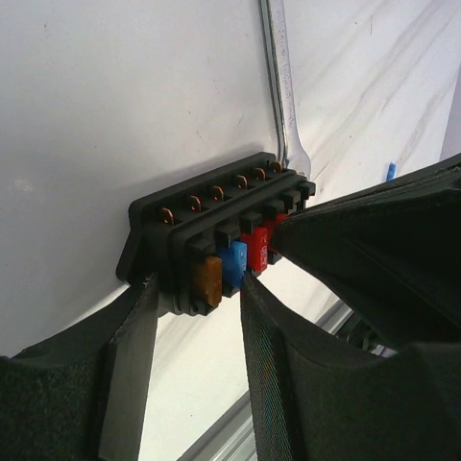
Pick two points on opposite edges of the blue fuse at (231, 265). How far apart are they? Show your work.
Actual span ~ 1.8 cm
Opposite edges: (231, 242), (231, 285)
Apparent span = 285 - 242 = 43 px
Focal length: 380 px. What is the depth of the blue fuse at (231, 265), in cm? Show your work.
Depth = focal length * actual span / apparent span = 380 * 1.8 / 43 = 15.9 cm
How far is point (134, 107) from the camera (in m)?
0.137
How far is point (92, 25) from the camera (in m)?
0.117
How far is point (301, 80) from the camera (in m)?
0.217
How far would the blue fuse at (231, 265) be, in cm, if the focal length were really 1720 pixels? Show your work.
Depth = focal length * actual span / apparent span = 1720 * 1.8 / 43 = 72.0 cm
